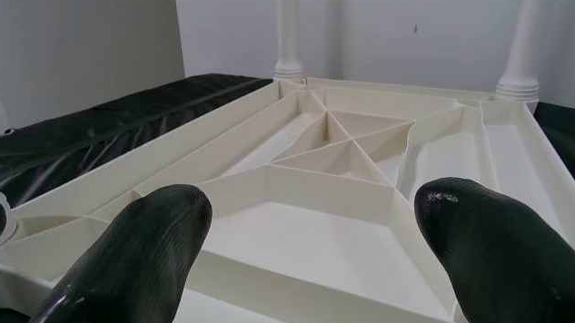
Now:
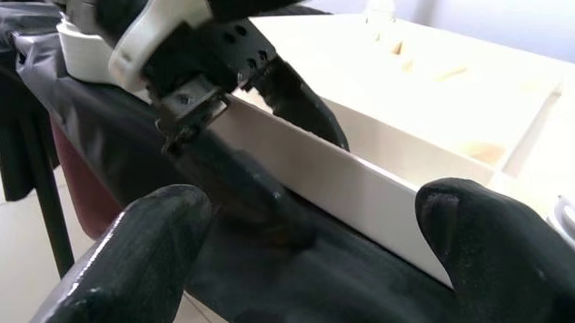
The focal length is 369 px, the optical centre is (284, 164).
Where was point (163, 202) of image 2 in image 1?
on the gripper
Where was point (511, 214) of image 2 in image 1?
on the gripper
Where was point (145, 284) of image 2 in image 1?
on the gripper
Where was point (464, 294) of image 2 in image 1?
on the gripper
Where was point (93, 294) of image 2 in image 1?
on the gripper
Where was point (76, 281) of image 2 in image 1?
on the gripper
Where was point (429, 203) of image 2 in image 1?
on the gripper
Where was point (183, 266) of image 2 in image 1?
on the gripper
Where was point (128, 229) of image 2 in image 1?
on the gripper
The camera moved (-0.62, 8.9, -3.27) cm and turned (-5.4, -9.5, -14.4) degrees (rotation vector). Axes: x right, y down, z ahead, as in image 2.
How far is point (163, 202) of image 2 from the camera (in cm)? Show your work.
Match in image 1: it moves with the camera, so can't triangulate
Depth by eye: about 7.9 cm
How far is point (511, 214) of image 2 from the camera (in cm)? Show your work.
Match in image 1: it moves with the camera, so can't triangulate
Depth by eye: about 6.9 cm
